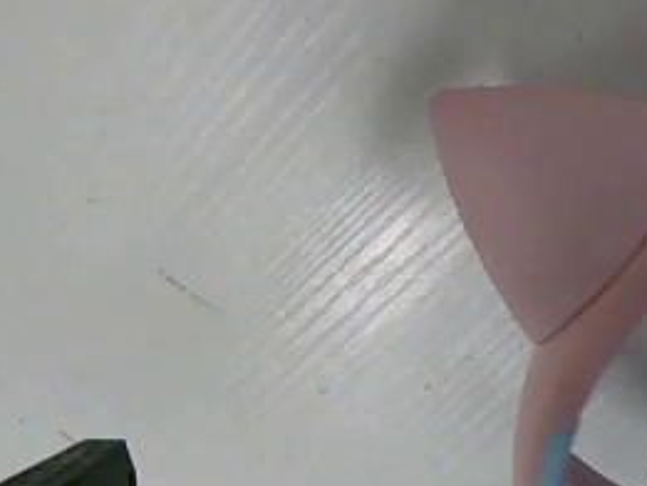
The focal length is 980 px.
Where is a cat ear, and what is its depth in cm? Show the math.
Position in the image: (586, 202)
Edge pixels: (467, 87), (638, 246)
Span in pixels = sqrt((638 - 467)^2 + (246 - 87)^2) = 233 px
Actual span: about 4.3 cm
Depth = focal length * actual span / span in pixels = 980 * 4.3 / 233 = 18.1 cm
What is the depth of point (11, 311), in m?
0.266
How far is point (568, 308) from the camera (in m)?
0.176
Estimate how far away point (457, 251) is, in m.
0.235
